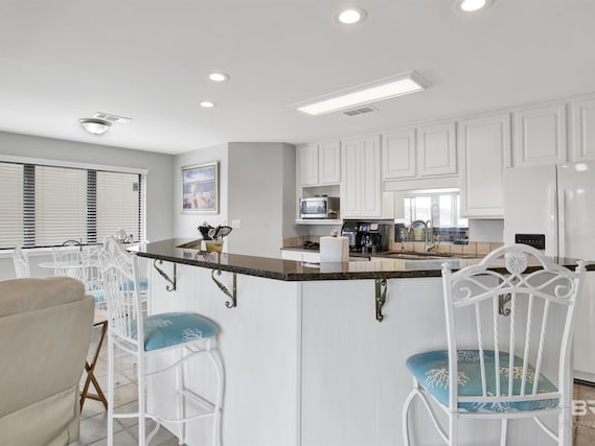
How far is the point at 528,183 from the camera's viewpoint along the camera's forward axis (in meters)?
3.00

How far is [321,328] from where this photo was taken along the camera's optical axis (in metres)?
1.44

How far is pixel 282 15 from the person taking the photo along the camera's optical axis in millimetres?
1870

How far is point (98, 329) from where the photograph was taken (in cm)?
451

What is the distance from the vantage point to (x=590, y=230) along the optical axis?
2.71 metres

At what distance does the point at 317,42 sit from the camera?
6.98 ft

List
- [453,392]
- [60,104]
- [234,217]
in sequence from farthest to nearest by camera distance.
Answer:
[234,217], [60,104], [453,392]

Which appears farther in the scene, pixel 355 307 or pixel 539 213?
pixel 539 213

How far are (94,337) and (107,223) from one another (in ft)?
5.99

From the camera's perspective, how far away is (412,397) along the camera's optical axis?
1444mm

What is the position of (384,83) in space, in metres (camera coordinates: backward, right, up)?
(-2.69, 0.64, 1.03)

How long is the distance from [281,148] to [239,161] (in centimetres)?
58

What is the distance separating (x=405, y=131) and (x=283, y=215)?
6.20 feet

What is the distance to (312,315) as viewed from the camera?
56.5 inches

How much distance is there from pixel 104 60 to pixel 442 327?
2533 millimetres

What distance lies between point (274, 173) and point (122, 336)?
3.42 metres

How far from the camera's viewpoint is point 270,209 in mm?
4940

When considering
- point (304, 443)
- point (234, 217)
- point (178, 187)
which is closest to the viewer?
point (304, 443)

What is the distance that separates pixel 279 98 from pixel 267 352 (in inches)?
88.4

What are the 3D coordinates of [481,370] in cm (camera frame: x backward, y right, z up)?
(-119, 60, -48)

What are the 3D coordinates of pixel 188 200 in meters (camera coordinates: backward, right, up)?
(-5.66, -1.66, 0.35)

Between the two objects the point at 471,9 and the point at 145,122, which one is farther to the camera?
the point at 145,122

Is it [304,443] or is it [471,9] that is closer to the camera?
[304,443]
